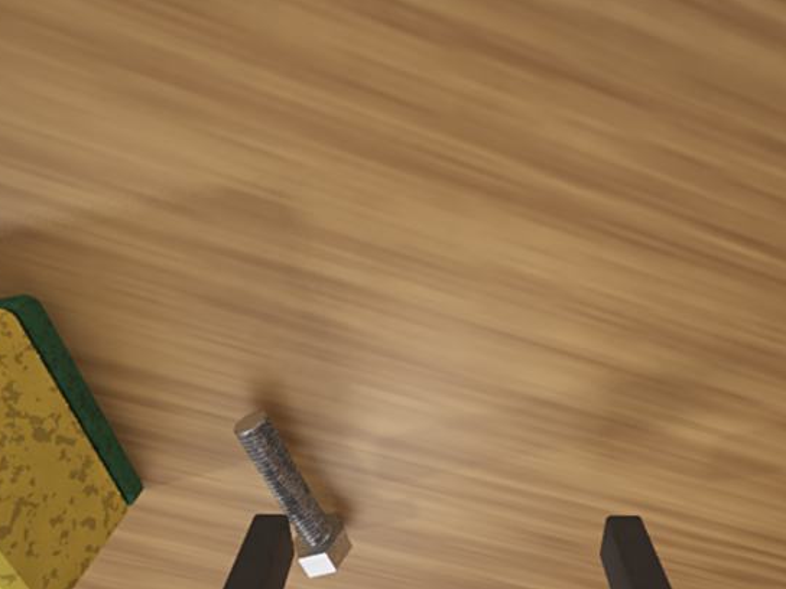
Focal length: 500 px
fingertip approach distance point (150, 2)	1.6 cm.
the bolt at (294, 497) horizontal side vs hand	Left.
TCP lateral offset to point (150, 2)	Left: 5.1 cm.
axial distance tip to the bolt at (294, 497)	0.6 cm.
